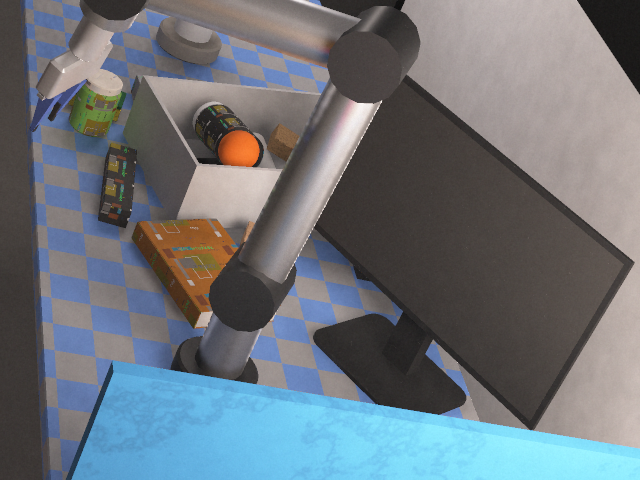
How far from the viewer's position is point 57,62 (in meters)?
1.906

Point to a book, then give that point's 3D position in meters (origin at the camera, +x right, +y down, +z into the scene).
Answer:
(186, 260), at (-0.205, 0.031, 2.305)

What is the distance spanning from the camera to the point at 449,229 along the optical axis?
7.209ft

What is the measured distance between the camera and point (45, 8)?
287.0 cm

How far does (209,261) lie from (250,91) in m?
0.446

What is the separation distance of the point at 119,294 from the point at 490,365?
557mm

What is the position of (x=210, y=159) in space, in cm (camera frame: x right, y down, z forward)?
(-19.1, -14.1, 262.1)

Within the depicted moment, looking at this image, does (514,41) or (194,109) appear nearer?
(194,109)

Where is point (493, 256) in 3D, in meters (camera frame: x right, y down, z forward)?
(0.249, 0.024, 2.151)

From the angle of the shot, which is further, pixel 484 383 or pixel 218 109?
pixel 218 109

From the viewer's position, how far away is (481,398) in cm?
273.4

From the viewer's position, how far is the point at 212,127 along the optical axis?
8.362ft

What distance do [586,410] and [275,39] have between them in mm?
907

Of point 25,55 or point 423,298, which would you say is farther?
point 25,55

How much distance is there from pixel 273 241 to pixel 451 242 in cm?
34.0

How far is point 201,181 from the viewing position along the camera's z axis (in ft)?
7.858

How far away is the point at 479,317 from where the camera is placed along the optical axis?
2186 millimetres

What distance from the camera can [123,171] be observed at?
2443 mm

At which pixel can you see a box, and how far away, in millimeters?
[118, 185], 2404 millimeters
